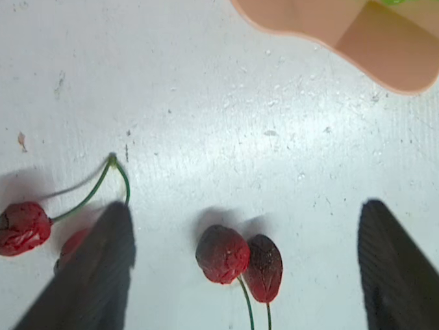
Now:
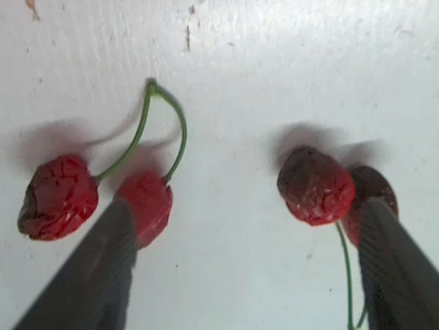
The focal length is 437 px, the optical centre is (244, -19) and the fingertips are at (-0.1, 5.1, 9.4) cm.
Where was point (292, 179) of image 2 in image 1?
[204, 248]
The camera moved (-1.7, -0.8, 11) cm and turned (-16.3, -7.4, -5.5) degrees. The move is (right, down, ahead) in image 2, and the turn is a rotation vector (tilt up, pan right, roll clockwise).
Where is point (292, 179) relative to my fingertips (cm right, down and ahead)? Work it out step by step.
In image 1: (204, 248)
Lens distortion: small, but non-square pixels can throw off triangulation
Depth ≈ 17.9 cm
Right of the camera ≈ 2.0 cm
Down from the camera ≈ 7.6 cm
From the fingertips = (right, down, depth) - fingertips = (2.0, 7.6, 17.9) - (-0.1, 5.1, 9.4) = (2.1, 2.5, 8.5) cm
Between the fingers? no
